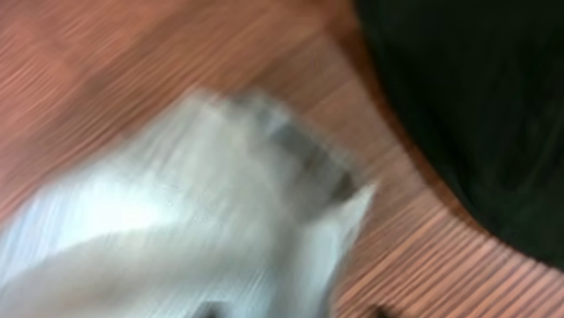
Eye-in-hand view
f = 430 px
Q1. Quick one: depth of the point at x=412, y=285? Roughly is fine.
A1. Maybe 9 inches.

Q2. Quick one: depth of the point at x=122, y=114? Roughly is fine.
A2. Maybe 8 inches.

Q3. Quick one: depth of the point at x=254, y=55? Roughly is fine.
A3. Maybe 8 inches.

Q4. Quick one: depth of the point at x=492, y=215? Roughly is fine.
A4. Maybe 8 inches.

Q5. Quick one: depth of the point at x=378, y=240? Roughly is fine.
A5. Maybe 9 inches.

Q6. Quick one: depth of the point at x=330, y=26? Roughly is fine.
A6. Maybe 8 inches.

